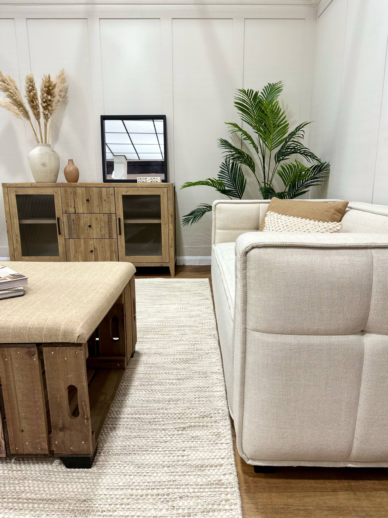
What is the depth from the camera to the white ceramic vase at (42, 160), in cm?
284.6
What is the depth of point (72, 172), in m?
2.912
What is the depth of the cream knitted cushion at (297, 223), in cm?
159.3
